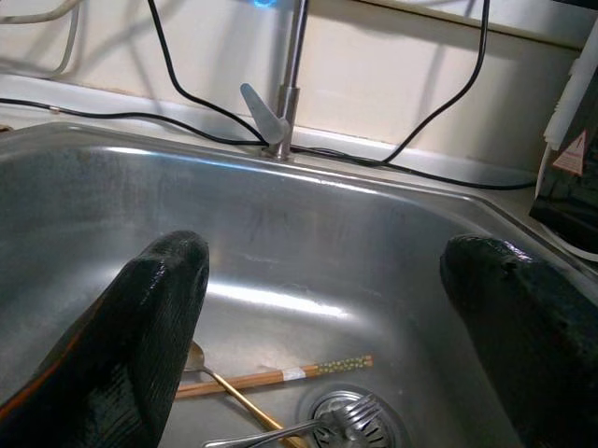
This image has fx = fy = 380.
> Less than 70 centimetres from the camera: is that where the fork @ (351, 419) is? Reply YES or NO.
YES
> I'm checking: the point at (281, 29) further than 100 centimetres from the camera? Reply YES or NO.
NO
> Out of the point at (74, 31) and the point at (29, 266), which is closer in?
point at (29, 266)
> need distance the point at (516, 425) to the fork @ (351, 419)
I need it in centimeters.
35.1
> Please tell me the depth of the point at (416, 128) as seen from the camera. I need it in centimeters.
50.6
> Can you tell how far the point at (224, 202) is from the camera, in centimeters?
46.5
